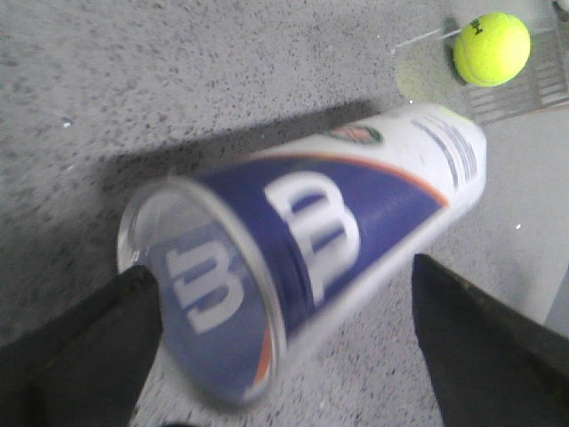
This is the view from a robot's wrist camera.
The spot at pixel (219, 364) is at a depth of 6.2 in.
The depth of the spot at pixel (383, 148) is 7.4 in.
The nearer to the camera, of the spot at pixel (39, 387) and the spot at pixel (134, 129), is the spot at pixel (39, 387).
From the viewpoint of this photo, the spot at pixel (78, 171) is 6.2 in away.
Looking through the camera, the spot at pixel (206, 26) is about 8.2 in away.
The depth at the spot at pixel (244, 348) is 6.1 in.
The actual distance between the spot at pixel (39, 387) and the spot at pixel (206, 26) is close to 7.1 in.
